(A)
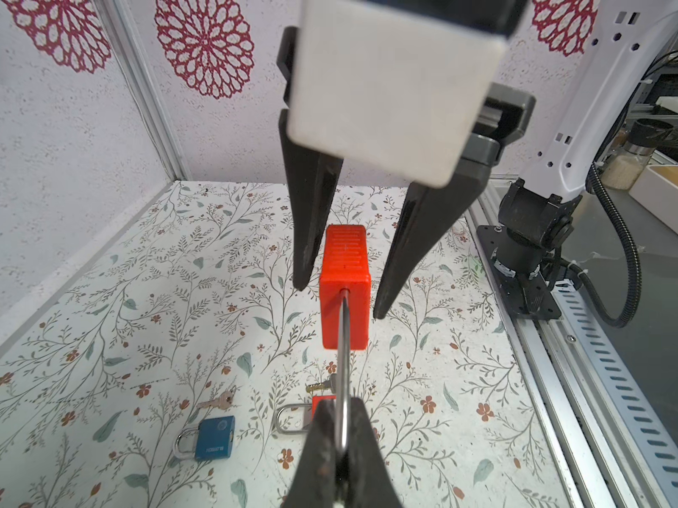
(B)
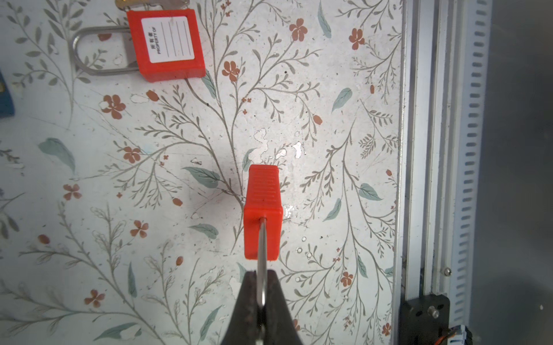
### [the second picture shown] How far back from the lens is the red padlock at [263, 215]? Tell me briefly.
The red padlock at [263, 215] sits 9.9cm from the camera.

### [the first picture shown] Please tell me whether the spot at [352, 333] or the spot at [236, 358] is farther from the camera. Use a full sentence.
Checking the spot at [352, 333] against the spot at [236, 358], the farther from the camera turns out to be the spot at [236, 358].

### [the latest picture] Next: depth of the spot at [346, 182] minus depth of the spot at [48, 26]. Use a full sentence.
Compared with the spot at [48, 26], the spot at [346, 182] is farther from the lens by 7.1cm.

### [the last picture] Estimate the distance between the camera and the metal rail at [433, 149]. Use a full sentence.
Looking through the camera, the metal rail at [433, 149] is about 23.3cm away.

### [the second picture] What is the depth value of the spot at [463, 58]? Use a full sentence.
The estimated depth of the spot at [463, 58] from the camera is 22.9cm.

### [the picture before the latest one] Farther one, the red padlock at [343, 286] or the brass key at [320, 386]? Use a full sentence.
Comparing the red padlock at [343, 286] with the brass key at [320, 386], the object at greater depth is the brass key.

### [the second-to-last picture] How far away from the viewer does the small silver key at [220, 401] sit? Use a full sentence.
The depth at the small silver key at [220, 401] is 34.6cm.

